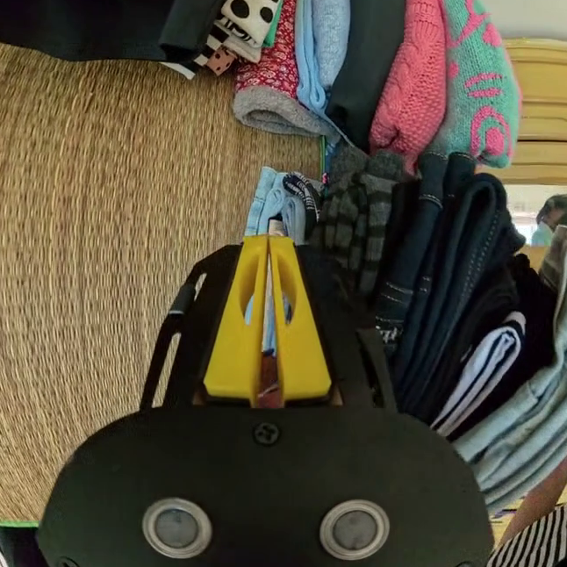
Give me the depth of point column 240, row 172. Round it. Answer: About 0.25 meters.
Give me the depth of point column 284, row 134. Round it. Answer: About 0.31 meters.
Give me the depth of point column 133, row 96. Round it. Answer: About 0.15 meters.
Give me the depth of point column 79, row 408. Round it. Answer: About 0.16 meters.
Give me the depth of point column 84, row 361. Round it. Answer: About 0.16 meters.
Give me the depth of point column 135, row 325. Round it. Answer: About 0.19 meters.
